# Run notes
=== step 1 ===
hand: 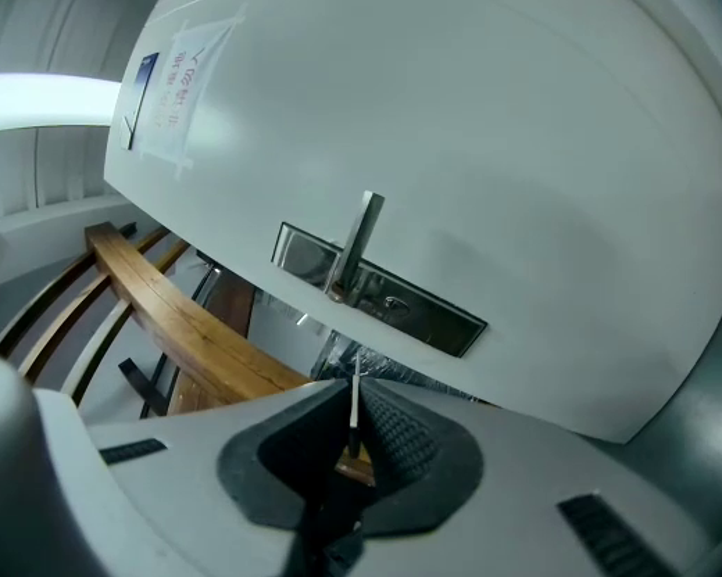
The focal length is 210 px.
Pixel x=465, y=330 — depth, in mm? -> 284 mm
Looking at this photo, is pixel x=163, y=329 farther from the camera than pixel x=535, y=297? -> Yes
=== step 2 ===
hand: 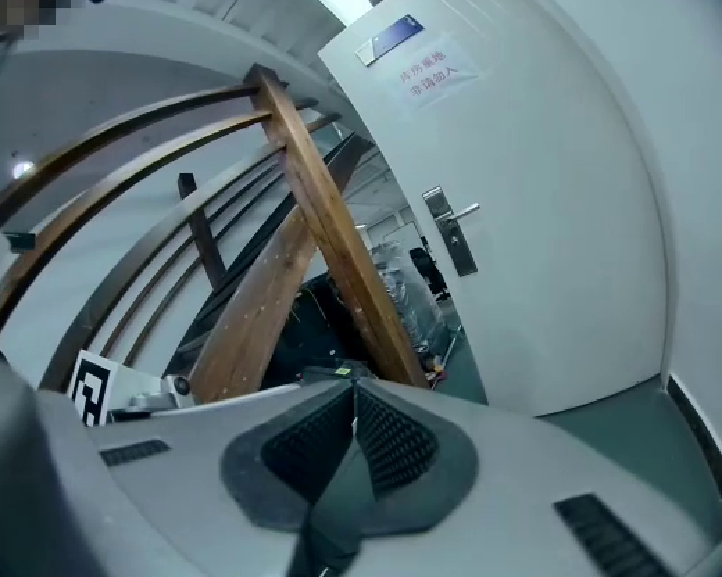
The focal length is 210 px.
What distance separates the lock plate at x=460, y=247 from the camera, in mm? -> 713 mm
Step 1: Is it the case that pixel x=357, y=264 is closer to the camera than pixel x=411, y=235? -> Yes
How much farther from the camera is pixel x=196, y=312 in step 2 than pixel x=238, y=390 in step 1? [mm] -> 1059 mm
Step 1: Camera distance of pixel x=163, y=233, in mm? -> 912 mm
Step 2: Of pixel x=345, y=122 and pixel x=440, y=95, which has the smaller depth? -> Pixel x=440, y=95
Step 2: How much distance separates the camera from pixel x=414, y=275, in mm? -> 1678 mm
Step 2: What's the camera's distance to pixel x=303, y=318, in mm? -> 1312 mm
